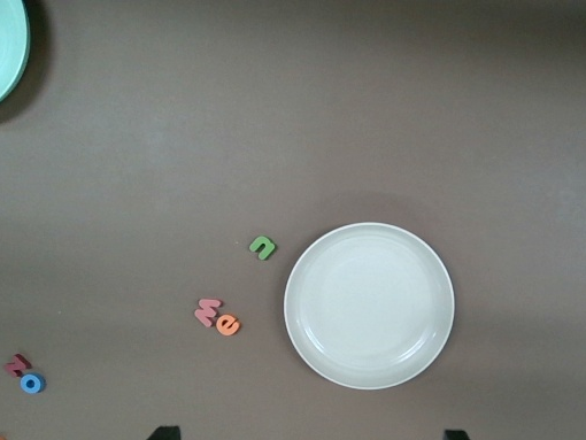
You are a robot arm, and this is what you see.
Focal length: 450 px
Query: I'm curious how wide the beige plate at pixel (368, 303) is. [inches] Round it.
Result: It's about 8 in across.
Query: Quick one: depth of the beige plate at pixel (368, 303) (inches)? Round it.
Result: It's about 21 in away.
